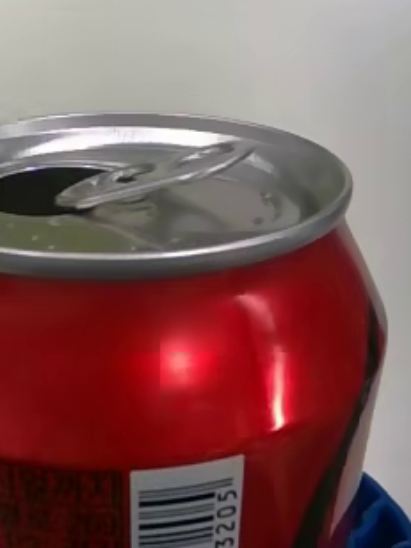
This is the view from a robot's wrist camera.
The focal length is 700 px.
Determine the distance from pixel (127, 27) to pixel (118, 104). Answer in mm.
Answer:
About 51 millimeters.
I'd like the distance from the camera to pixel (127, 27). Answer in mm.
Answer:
Roughly 376 millimeters from the viewpoint.
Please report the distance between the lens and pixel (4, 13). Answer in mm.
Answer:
It's roughly 364 millimeters from the lens.
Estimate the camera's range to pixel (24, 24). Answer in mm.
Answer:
Close to 363 millimeters.
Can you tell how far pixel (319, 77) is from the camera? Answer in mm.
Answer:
Approximately 390 millimeters.
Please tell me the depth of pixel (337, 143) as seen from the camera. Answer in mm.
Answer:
It's roughly 376 millimeters from the lens.
